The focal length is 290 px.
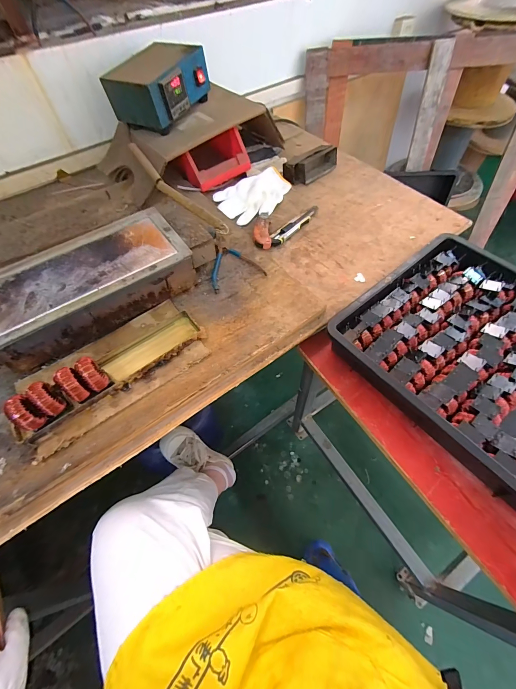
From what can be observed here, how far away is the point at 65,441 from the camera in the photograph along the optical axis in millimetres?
413

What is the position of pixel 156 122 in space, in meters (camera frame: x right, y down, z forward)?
(-0.226, -0.495, 0.649)

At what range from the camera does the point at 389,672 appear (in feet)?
1.058

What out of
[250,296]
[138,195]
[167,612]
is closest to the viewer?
[167,612]

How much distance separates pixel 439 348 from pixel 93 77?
3.176ft

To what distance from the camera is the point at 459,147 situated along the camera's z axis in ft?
4.538

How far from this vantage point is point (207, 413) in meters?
0.911

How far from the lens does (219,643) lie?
334mm

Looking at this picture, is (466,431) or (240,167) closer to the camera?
(466,431)

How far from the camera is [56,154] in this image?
0.755m

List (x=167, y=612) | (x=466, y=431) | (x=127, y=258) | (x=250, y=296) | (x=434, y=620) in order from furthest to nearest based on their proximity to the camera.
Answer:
(x=434, y=620) > (x=250, y=296) > (x=127, y=258) > (x=466, y=431) > (x=167, y=612)

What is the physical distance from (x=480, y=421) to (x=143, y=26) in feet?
3.664

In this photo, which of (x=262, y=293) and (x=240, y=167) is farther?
(x=240, y=167)

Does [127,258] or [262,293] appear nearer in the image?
[127,258]

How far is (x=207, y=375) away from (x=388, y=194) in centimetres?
64.8

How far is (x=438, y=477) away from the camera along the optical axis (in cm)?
44.8

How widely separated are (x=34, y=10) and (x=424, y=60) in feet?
3.674

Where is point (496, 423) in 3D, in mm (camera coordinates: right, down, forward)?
(358, 119, 437)

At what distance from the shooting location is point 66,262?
0.488m

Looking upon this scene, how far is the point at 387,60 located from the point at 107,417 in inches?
52.98

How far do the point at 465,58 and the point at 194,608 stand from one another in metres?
1.645

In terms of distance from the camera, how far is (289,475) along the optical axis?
108.0cm

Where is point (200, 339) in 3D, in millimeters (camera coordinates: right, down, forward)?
(-99, -9, 500)
